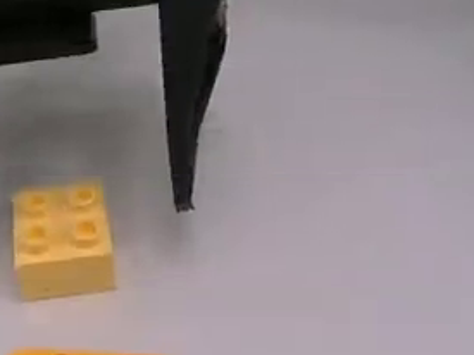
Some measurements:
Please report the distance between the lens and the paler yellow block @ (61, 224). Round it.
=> 9 inches.
